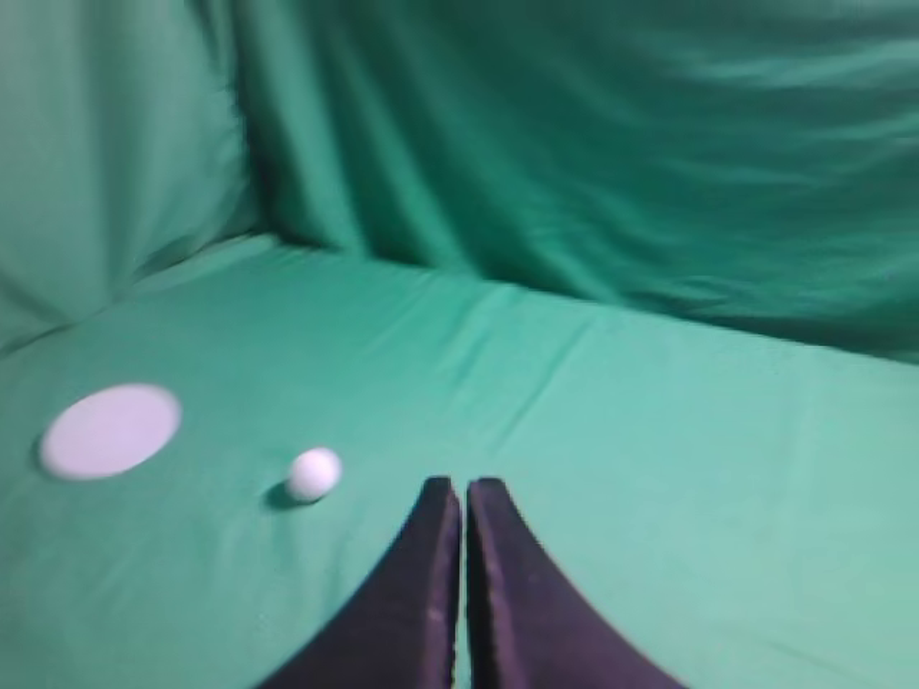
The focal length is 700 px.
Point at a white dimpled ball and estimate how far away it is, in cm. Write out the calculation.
Location: (313, 477)
Edges: (292, 495), (333, 454)
Apparent size = sqrt((333 - 292)^2 + (495 - 454)^2) = 58 px
Physical size: about 4.7 cm
Distance from the camera = focal length * physical size / apparent size = 700 * 4.7 / 58 = 56.7 cm
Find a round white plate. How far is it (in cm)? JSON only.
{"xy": [122, 424], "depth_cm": 71.3}
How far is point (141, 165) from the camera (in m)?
0.909
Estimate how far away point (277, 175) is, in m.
1.032
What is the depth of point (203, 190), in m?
1.009
